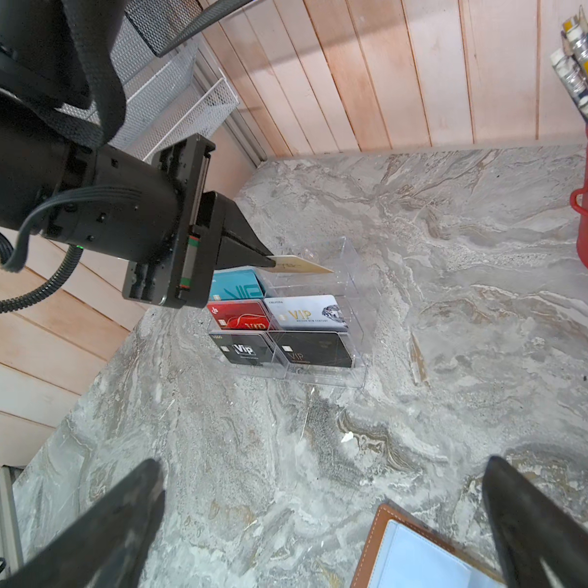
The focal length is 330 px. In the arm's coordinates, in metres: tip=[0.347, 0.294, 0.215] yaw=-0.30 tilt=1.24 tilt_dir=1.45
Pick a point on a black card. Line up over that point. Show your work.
Black card: at (315, 348)
Going straight down, the gripper lands at: (453, 547)
Gap right in the picture ~ -0.090 m
Gap up in the picture ~ 0.158 m
Picture right, in the arm's axes = (cos(yaw), sin(yaw)) = (cos(-0.30), sin(-0.30)) = (0.955, -0.296)
Picture up, in the arm's axes = (-sin(yaw), cos(yaw)) = (0.296, 0.955)
Move = gap right * picture right + gap up * picture up = -0.090 * (0.955, -0.296) + 0.158 * (0.296, 0.955) = (-0.039, 0.178) m
New position = tip + move = (0.347, 0.294) + (-0.039, 0.178) = (0.308, 0.472) m
Length of the move = sqrt((-0.039)**2 + 0.178**2) = 0.182 m
Lined up already (within 0.02 m)? 0.182 >= 0.02, so no
